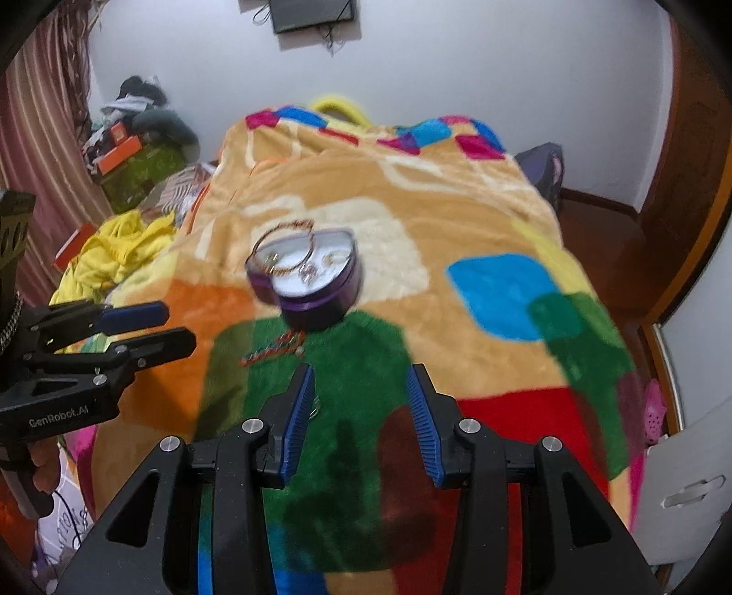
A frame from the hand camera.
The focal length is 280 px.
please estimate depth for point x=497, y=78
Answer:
0.928 m
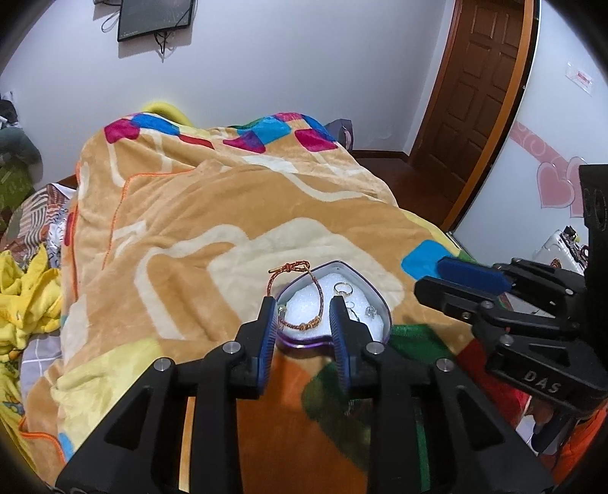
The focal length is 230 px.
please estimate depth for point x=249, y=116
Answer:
1.260 m
